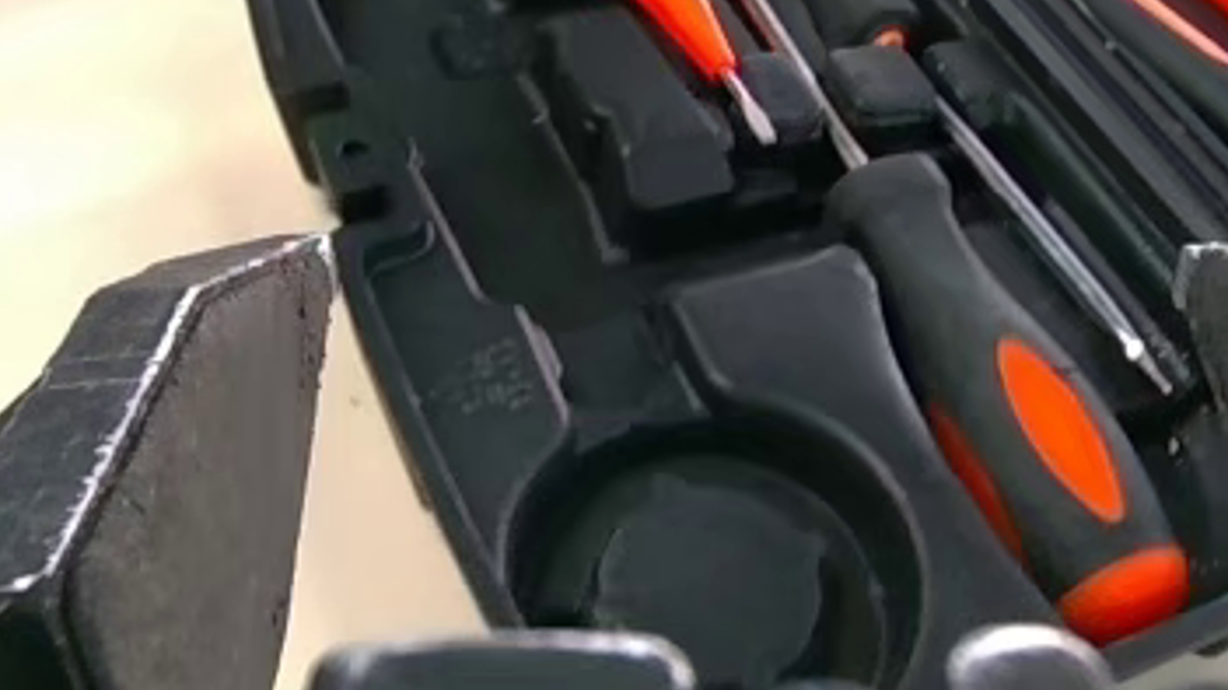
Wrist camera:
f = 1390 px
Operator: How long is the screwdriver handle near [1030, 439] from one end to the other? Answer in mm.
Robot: approximately 86 mm
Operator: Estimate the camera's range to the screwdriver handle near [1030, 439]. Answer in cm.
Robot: approximately 20.2 cm
